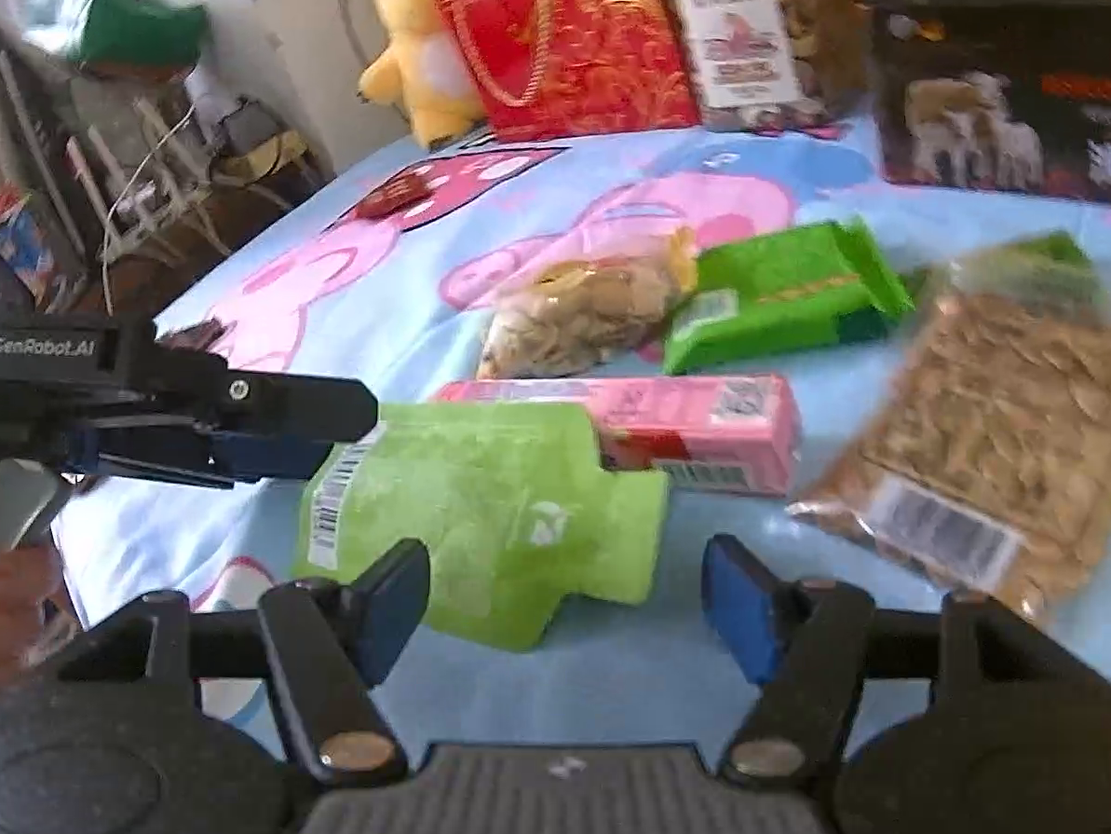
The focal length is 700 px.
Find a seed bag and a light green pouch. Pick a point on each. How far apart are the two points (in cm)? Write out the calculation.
Seed bag: at (1000, 424), depth ≈ 14.0 cm
Light green pouch: at (488, 526), depth ≈ 16.2 cm
Offset in the image plane ≈ 12.3 cm
Depth offset = 16.2 − 14.0 = 2.2 cm
Straight-line distance = √(offset in the image plane² + depth offset²) = √(12.3² + 2.2²) = 12.5 cm
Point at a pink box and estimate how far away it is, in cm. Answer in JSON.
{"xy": [674, 424], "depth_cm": 16.8}
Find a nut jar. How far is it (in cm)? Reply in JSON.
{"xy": [749, 14], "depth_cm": 34.3}
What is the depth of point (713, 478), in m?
0.170
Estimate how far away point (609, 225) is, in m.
0.328
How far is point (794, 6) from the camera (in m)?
0.333
